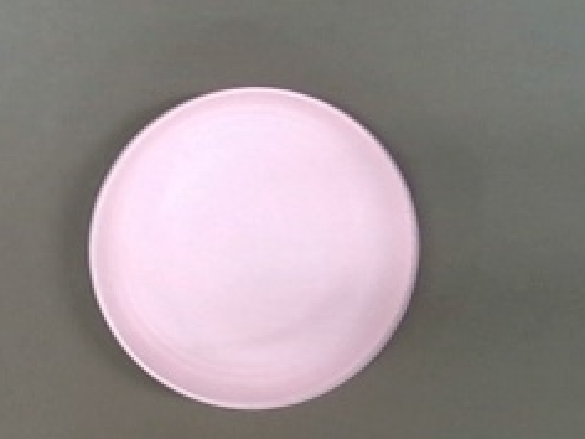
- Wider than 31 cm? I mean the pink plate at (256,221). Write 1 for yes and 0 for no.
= 0
